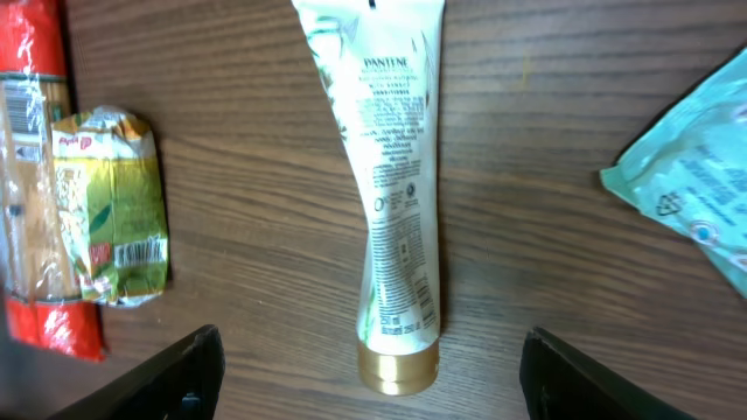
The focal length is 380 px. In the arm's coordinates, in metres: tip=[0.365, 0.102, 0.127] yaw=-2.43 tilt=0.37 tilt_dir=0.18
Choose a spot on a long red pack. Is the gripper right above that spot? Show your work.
Long red pack: pixel (28, 152)
Where the gripper would land: (445, 214)
Error right in the image ~ -0.309 m
Error up in the image ~ 0.027 m
Image right, in the arm's axes = (cos(yaw), sin(yaw)) = (cos(-2.43), sin(-2.43)) = (-0.757, -0.653)
Image up, in the arm's axes = (-sin(yaw), cos(yaw)) = (0.653, -0.757)
Move = error right * image right + error up * image up = -0.309 * (-0.757, -0.653) + 0.027 * (0.653, -0.757) = (0.252, 0.181) m
Target = tip + move = (0.365, 0.102) + (0.252, 0.181) = (0.617, 0.283) m
Length of the move = sqrt(0.252**2 + 0.181**2) = 0.310 m
Lined up (within 0.02 m)? 0.310 >= 0.02, so no
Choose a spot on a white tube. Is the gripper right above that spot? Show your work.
White tube: pixel (391, 210)
Where the gripper would land: (445, 214)
Error right in the image ~ -0.019 m
Error up in the image ~ 0.012 m
Image right, in the arm's axes = (cos(yaw), sin(yaw)) = (cos(-2.43), sin(-2.43)) = (-0.757, -0.653)
Image up, in the arm's axes = (-sin(yaw), cos(yaw)) = (0.653, -0.757)
Move = error right * image right + error up * image up = -0.019 * (-0.757, -0.653) + 0.012 * (0.653, -0.757) = (0.022, 0.003) m
Target = tip + move = (0.365, 0.102) + (0.022, 0.003) = (0.387, 0.105) m
Length of the move = sqrt(0.022**2 + 0.003**2) = 0.022 m
Lined up (within 0.02 m)? 0.022 >= 0.02, so no
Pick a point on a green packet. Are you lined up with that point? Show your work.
Green packet: pixel (114, 204)
Where the gripper would land: (445, 214)
Error right in the image ~ -0.219 m
Error up in the image ~ -0.004 m
Image right, in the arm's axes = (cos(yaw), sin(yaw)) = (cos(-2.43), sin(-2.43)) = (-0.757, -0.653)
Image up, in the arm's axes = (-sin(yaw), cos(yaw)) = (0.653, -0.757)
Move = error right * image right + error up * image up = -0.219 * (-0.757, -0.653) + (-0.004) * (0.653, -0.757) = (0.163, 0.146) m
Target = tip + move = (0.365, 0.102) + (0.163, 0.146) = (0.528, 0.248) m
Length of the move = sqrt(0.163**2 + 0.146**2) = 0.219 m
Lined up (within 0.02 m)? 0.219 >= 0.02, so no
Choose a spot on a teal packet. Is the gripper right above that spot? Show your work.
Teal packet: pixel (700, 186)
Where the gripper would land: (445, 214)
Error right in the image ~ 0.109 m
Error up in the image ~ 0.029 m
Image right, in the arm's axes = (cos(yaw), sin(yaw)) = (cos(-2.43), sin(-2.43)) = (-0.757, -0.653)
Image up, in the arm's axes = (-sin(yaw), cos(yaw)) = (0.653, -0.757)
Move = error right * image right + error up * image up = 0.109 * (-0.757, -0.653) + 0.029 * (0.653, -0.757) = (-0.064, -0.093) m
Target = tip + move = (0.365, 0.102) + (-0.064, -0.093) = (0.301, 0.009) m
Length of the move = sqrt((-0.064)**2 + (-0.093)**2) = 0.113 m
Lined up (within 0.02 m)? 0.113 >= 0.02, so no
